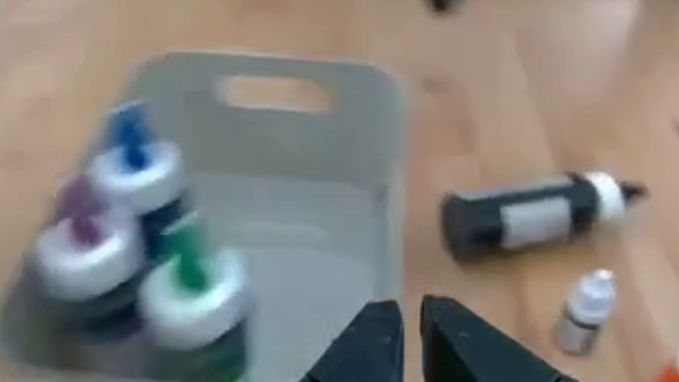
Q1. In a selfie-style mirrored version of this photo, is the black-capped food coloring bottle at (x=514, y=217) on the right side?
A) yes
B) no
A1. B) no

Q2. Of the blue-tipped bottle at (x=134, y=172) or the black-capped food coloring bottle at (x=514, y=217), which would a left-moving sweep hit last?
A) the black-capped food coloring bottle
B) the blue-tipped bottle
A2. B) the blue-tipped bottle

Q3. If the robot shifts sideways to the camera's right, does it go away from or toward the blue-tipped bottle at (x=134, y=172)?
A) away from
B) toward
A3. A) away from

